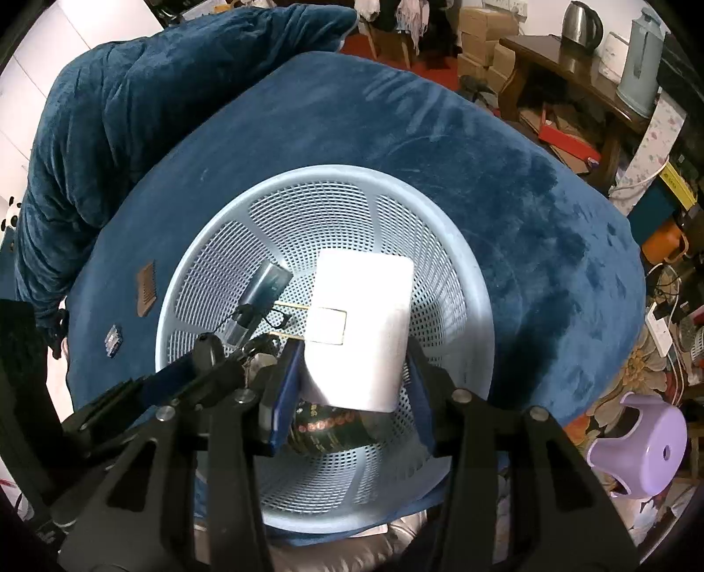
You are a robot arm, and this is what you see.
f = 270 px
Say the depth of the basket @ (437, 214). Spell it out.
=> One hundred forty-seven millimetres.
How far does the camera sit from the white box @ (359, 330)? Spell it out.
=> One hundred four millimetres.
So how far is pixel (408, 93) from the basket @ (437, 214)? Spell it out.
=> Three hundred six millimetres.
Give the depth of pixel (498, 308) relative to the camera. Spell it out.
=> One hundred eighty-six millimetres.
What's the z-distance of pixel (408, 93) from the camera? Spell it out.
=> Three hundred twenty-nine millimetres.
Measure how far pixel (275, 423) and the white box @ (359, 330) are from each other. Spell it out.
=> Forty-nine millimetres.
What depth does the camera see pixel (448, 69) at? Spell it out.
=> One thousand one hundred thirty-eight millimetres.
